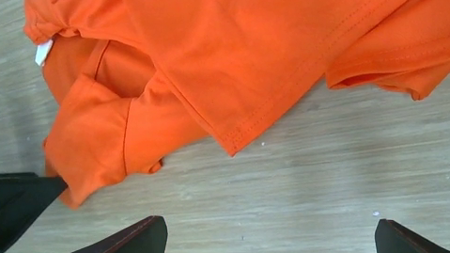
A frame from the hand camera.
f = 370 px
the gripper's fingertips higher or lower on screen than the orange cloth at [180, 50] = lower
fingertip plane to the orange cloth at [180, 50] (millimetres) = 153
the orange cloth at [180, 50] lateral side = left
